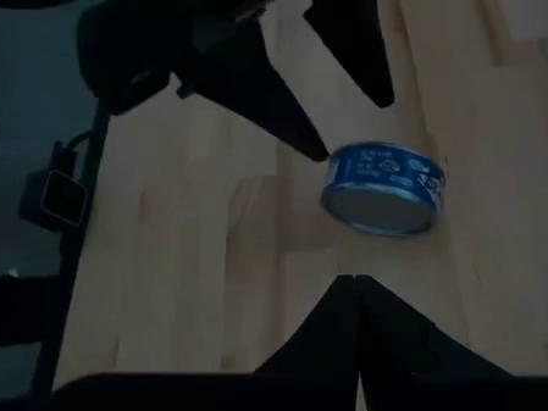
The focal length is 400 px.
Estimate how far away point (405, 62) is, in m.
0.389
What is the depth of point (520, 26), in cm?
37.9
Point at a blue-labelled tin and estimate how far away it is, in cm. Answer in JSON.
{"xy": [385, 181], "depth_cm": 24.5}
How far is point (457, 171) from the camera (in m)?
0.331
